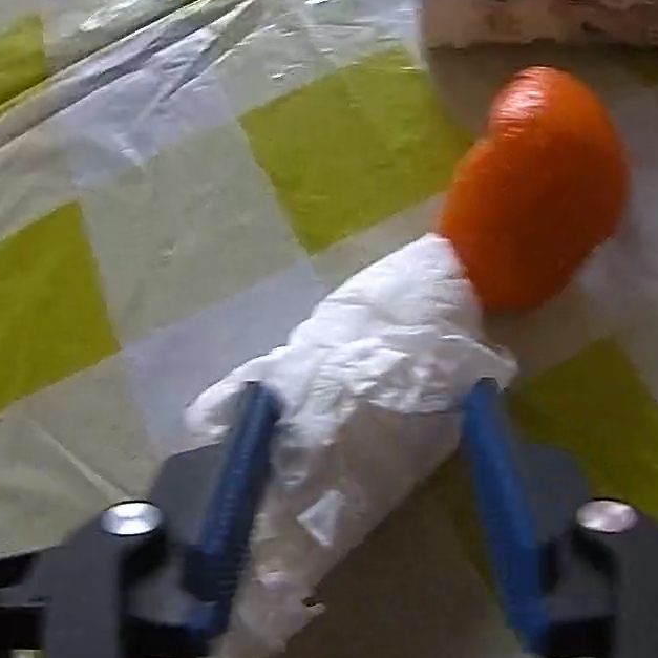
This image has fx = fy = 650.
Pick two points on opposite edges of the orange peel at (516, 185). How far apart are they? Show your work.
Physical size ≈ 3.8 cm
Edge pixels: (464, 156), (609, 238)
Apparent size = √((609 − 464)² + (238 − 156)²) = 167 px
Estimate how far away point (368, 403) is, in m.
0.115
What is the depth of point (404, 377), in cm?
11.8
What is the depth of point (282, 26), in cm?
21.0
